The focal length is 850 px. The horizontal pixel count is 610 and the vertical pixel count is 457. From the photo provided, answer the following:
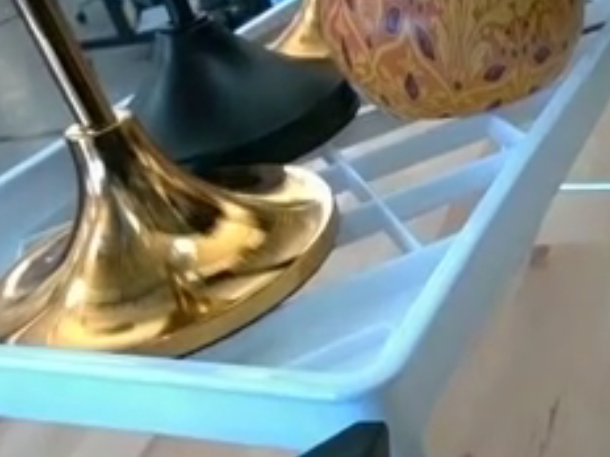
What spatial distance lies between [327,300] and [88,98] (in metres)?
0.053

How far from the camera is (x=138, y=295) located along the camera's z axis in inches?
5.86

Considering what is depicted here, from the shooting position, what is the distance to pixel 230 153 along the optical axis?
0.199 meters

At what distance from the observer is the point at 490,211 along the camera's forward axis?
0.463ft

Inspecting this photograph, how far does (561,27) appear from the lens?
0.187 meters

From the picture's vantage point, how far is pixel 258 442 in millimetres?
122

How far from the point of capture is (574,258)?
0.394m

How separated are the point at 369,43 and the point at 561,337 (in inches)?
7.84

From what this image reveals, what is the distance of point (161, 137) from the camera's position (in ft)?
0.662

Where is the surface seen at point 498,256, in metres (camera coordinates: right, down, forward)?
(0.032, 0.005, 0.142)

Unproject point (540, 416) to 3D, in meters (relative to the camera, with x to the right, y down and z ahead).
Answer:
(0.088, 0.071, 0.309)

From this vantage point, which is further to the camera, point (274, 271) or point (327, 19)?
point (327, 19)

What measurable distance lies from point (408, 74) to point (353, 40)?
15mm

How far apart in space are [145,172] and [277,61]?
2.72 inches

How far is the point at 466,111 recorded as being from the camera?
190 millimetres

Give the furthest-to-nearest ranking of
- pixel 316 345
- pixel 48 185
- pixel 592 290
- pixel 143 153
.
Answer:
pixel 592 290 → pixel 48 185 → pixel 143 153 → pixel 316 345
